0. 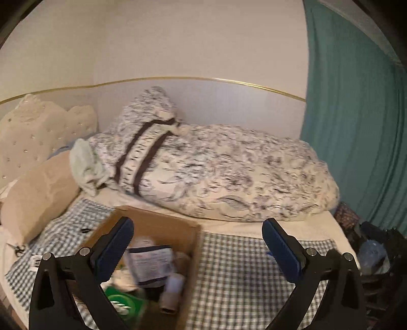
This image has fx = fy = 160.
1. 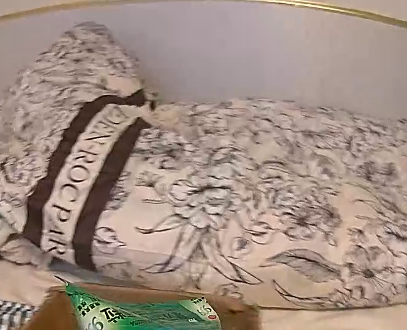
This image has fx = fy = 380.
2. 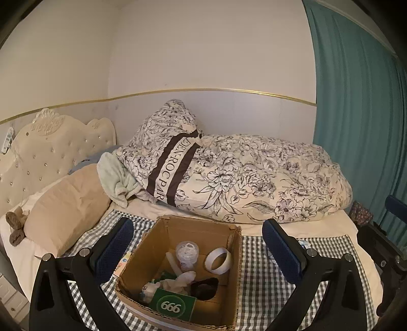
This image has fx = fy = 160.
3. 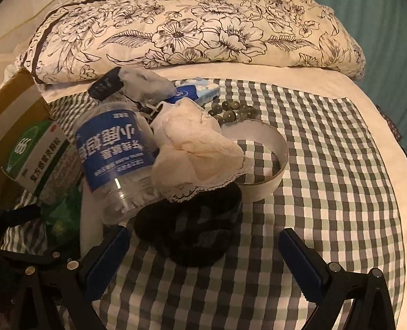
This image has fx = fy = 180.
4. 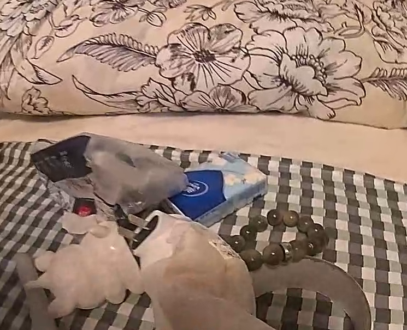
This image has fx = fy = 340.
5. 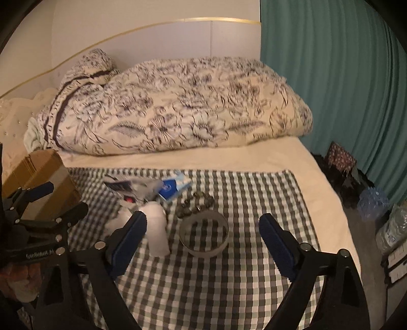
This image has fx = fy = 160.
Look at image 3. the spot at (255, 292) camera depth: 104mm.
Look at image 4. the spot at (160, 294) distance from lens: 133mm.
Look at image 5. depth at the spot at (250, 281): 184mm.
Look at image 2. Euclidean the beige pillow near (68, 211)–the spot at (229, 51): 1469mm.
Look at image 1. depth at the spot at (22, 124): 785mm.
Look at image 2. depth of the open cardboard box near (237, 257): 318mm.
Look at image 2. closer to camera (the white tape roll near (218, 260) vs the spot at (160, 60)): The white tape roll near (218, 260).
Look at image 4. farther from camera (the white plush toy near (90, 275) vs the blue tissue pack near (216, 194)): The blue tissue pack.
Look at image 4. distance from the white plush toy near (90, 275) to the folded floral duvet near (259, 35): 299mm.
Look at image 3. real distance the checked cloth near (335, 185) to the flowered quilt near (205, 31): 342mm.
